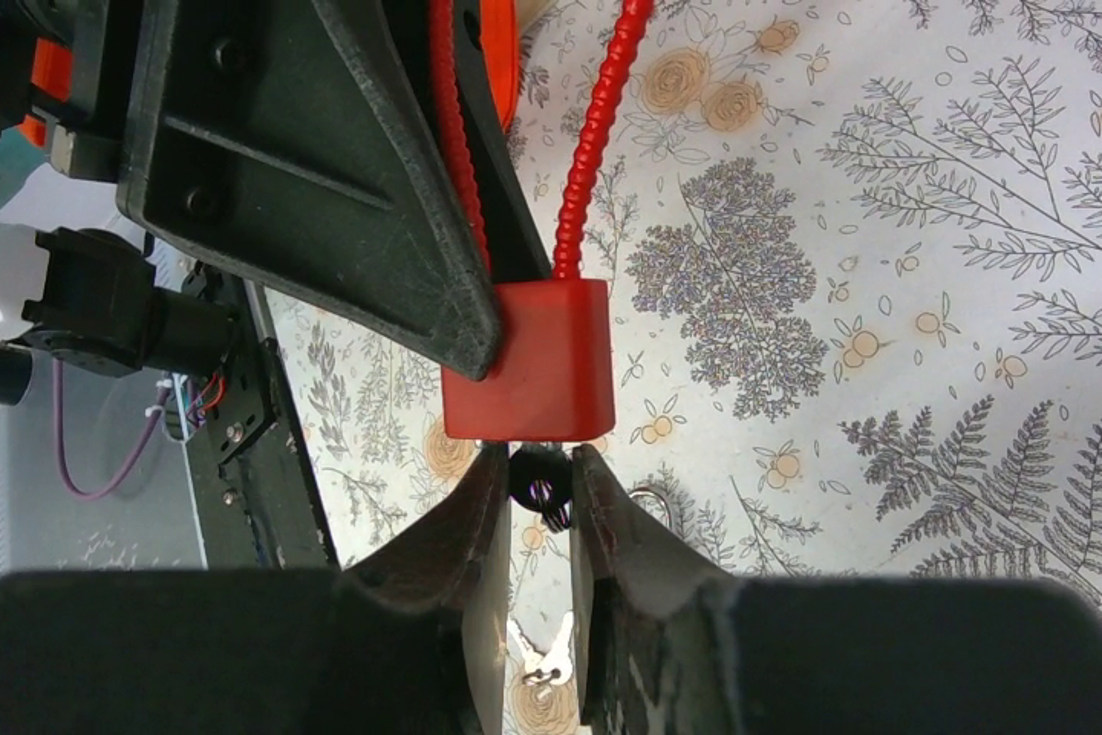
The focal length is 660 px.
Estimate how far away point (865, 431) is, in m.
0.268
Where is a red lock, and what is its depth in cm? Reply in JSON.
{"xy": [542, 397], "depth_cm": 12.5}
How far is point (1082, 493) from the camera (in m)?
0.226
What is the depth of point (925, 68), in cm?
28.4
